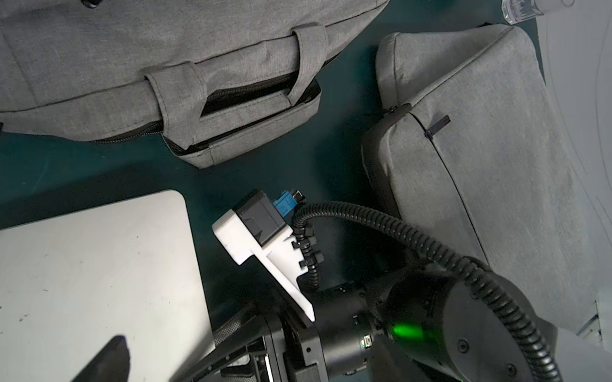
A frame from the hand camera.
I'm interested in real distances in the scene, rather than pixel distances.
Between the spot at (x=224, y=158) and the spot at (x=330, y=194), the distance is 13.3 centimeters.
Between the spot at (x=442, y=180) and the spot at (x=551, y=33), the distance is 56.1 centimeters.
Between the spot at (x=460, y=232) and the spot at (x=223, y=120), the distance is 27.2 centimeters.
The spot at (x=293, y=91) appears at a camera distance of 27.5 centimeters.
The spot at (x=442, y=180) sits 36.1 centimeters from the camera.
